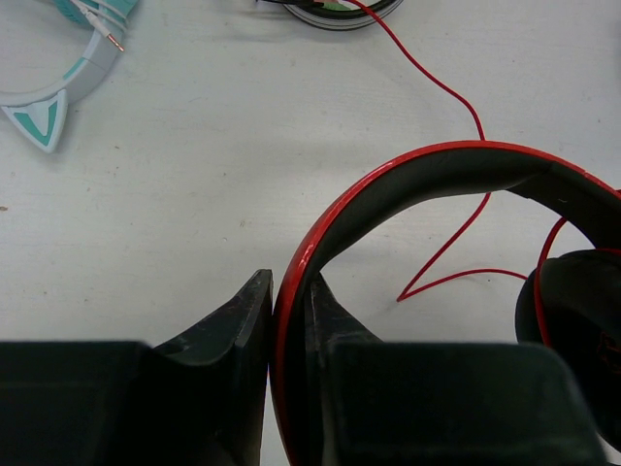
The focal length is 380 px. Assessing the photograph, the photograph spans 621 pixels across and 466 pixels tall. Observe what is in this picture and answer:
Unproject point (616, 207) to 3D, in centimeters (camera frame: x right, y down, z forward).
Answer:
(12.3, -1.2, 14.7)

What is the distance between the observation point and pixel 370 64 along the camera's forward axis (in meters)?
0.343

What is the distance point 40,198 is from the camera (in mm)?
317

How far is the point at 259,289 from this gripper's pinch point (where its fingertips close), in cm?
3.2

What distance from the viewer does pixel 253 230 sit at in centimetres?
32.5

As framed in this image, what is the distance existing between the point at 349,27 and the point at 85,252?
0.300 m

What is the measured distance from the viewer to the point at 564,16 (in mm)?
358

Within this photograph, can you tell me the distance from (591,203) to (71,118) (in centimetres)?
36.9

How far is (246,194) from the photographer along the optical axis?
1.073 ft

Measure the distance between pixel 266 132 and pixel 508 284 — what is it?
25.1 cm

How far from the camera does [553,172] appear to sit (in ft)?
0.480

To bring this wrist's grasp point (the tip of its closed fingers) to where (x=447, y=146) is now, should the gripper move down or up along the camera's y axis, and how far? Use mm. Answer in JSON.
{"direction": "up", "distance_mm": 48}

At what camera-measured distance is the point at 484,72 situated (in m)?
0.348

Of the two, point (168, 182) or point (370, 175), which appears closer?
point (370, 175)

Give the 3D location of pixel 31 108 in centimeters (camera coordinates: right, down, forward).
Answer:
(-21.4, -10.1, 29.7)

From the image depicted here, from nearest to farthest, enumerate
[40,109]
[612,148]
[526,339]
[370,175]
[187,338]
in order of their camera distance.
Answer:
[187,338] → [370,175] → [526,339] → [40,109] → [612,148]

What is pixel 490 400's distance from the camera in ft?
0.100

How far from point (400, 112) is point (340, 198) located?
0.250 meters

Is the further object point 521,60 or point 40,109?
point 521,60

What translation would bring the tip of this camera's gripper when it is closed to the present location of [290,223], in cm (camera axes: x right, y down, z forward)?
(-0.5, -2.8, 17.8)

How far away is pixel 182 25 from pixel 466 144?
0.304 meters

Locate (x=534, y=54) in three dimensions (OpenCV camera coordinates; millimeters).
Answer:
(216, -170, 353)

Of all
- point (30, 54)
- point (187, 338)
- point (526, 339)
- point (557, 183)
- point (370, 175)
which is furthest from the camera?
point (30, 54)

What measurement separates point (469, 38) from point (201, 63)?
0.247 metres

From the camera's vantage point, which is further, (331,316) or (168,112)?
(168,112)

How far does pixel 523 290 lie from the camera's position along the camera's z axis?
177 mm

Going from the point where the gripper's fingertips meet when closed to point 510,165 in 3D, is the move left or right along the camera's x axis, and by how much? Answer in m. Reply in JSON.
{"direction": "right", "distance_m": 0.084}
